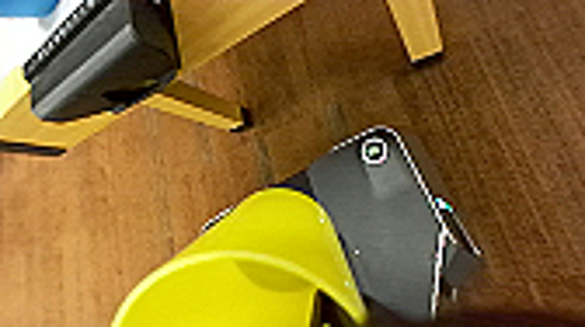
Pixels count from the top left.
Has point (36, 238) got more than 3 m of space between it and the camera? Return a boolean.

false

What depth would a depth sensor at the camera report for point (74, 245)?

1.97 m

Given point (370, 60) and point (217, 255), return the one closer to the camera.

point (217, 255)

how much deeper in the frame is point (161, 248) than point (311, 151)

0.41 m

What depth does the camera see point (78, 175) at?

2.02 m

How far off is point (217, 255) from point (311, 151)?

0.98 m

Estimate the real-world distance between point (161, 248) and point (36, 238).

1.46 m

